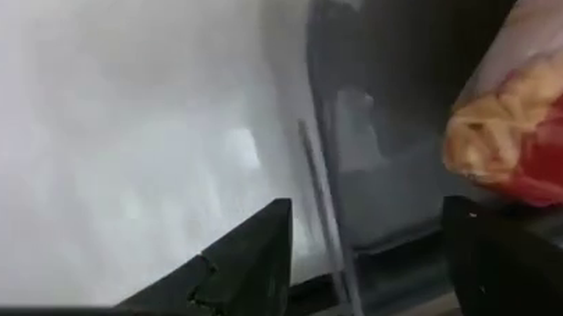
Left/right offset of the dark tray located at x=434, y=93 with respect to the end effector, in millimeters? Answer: 32 mm right
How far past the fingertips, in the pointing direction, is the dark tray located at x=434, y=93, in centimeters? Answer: 7.3 cm
